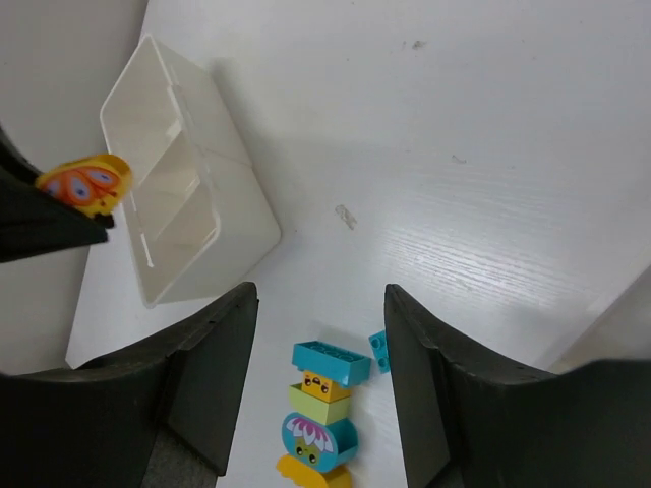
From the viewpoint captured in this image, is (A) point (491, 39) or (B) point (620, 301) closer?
(B) point (620, 301)

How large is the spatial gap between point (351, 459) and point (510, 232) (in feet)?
0.772

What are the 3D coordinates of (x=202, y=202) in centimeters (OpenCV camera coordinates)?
(-14.7, -4.3, 44.6)

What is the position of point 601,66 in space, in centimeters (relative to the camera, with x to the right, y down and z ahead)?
(18.3, -11.9, 26.9)

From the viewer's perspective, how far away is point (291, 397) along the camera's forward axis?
35.8 centimetres

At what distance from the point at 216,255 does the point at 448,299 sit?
21.5 centimetres

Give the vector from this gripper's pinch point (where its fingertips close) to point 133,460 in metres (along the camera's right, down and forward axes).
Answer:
(-0.027, 0.017, -0.084)

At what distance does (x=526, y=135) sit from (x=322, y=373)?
0.248m

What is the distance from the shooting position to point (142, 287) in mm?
412

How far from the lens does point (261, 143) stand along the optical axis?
0.472 m

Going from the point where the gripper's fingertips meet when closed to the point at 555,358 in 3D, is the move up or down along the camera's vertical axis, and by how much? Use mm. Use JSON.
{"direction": "down", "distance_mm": 59}

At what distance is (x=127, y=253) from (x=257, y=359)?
0.344m

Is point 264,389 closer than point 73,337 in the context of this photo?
Yes

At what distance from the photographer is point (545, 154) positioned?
28.4 cm

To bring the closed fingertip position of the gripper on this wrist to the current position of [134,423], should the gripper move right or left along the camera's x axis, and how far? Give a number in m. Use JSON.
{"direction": "left", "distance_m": 0.025}

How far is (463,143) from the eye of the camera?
32.2 cm

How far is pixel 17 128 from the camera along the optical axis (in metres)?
0.628

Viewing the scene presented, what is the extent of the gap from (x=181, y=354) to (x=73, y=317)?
0.818 m

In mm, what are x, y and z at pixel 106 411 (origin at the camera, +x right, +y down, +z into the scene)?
(-31, 23, 54)

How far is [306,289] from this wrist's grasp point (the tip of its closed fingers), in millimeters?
256

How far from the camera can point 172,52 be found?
1.605ft

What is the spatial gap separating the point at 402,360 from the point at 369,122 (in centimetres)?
30.9

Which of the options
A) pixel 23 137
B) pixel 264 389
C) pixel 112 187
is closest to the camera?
pixel 112 187

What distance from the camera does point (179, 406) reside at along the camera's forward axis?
0.257 ft

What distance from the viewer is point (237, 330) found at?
0.122 m

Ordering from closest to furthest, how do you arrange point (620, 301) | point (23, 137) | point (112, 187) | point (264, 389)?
point (620, 301) < point (112, 187) < point (264, 389) < point (23, 137)

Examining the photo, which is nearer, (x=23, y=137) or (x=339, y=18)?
(x=339, y=18)
